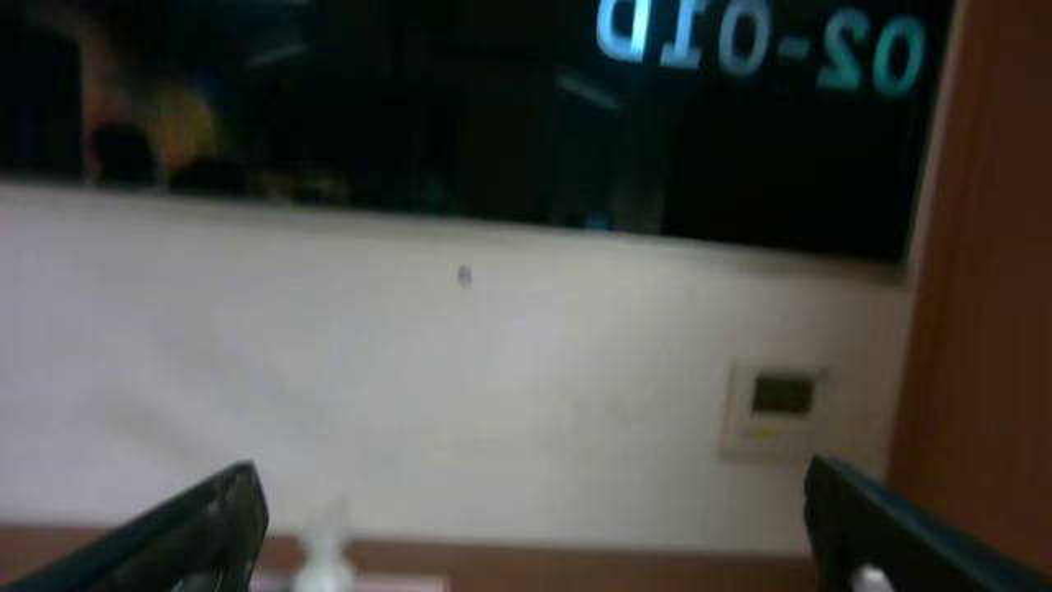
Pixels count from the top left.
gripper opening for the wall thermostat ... 11.8 centimetres
